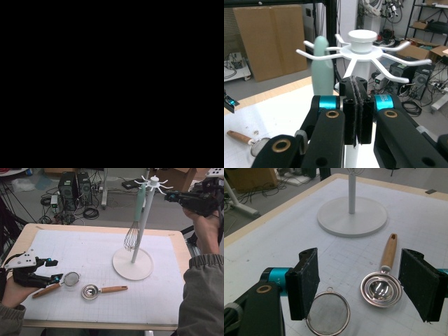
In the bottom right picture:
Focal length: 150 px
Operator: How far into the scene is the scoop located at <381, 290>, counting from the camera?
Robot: Depth: 10.7in.
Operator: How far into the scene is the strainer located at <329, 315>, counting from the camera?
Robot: Depth: 10.2in.
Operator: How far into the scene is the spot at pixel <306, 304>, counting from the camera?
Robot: Depth: 3.2in.
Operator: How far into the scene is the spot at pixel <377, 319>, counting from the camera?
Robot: Depth: 9.7in.
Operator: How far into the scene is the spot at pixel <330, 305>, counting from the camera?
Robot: Depth: 10.7in.
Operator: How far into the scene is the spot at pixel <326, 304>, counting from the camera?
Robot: Depth: 10.7in.
